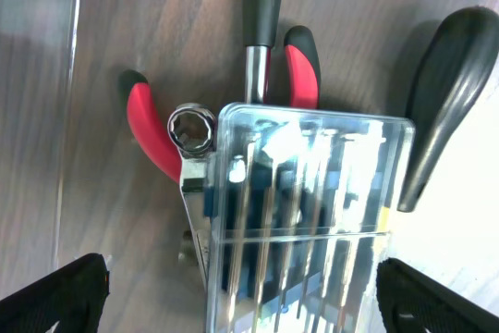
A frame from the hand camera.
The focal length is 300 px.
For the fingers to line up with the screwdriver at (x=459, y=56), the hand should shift 7.6 cm right.
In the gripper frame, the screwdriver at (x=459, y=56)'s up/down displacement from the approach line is 6.1 cm up.
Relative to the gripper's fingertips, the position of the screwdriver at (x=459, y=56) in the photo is higher.
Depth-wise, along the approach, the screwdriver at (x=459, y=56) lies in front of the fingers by 4.0 cm.
